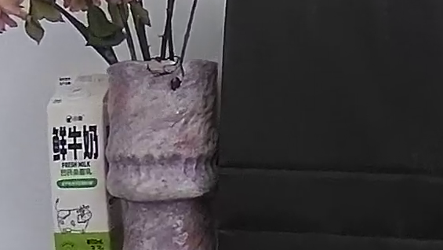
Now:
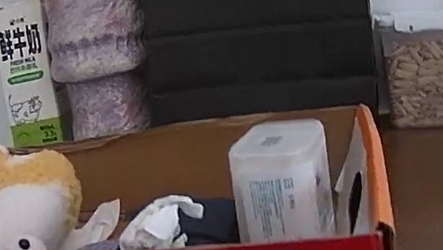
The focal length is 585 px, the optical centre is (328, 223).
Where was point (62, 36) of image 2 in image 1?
[124, 147]
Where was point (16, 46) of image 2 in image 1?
[71, 147]
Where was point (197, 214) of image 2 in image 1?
out of view
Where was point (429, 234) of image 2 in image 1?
out of view
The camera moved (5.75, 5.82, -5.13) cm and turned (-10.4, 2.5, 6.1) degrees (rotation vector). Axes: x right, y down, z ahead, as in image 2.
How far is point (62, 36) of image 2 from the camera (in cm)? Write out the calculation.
Same point in image 1: (124, 147)
Lens distortion: too large to triangulate
Estimated depth ≈ 60.5 cm
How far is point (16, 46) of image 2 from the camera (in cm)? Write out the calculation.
Same point in image 1: (71, 147)
Lens distortion: too large to triangulate
Estimated depth ≈ 63.6 cm
